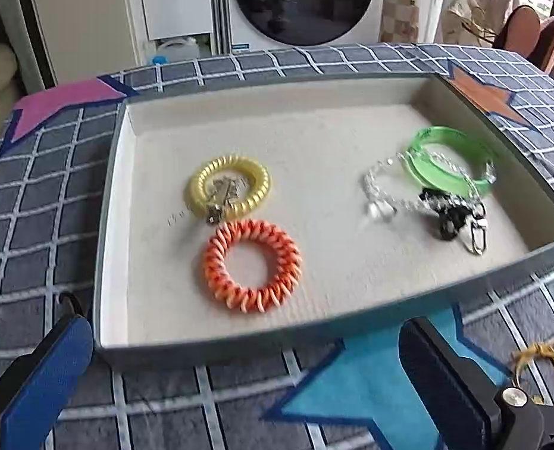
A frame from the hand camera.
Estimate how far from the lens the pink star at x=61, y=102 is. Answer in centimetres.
33.4 cm

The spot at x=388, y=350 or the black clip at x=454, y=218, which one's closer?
the spot at x=388, y=350

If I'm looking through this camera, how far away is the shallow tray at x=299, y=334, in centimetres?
15.5 cm

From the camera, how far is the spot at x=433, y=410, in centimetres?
8.6 cm

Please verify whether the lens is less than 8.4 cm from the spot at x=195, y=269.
no

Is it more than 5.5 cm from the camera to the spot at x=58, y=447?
yes

